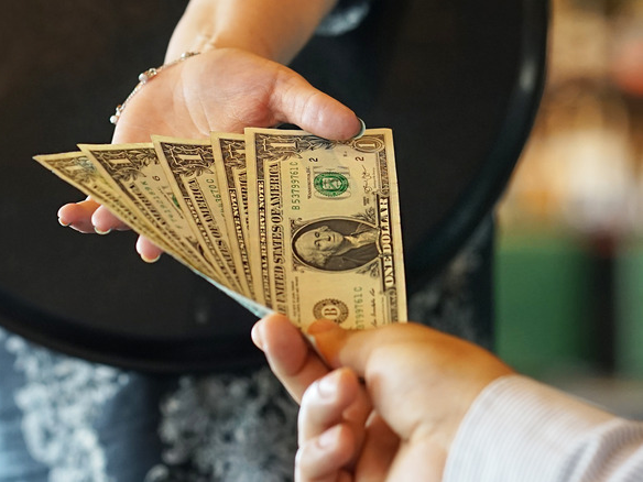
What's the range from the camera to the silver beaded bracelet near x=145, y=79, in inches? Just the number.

27.8

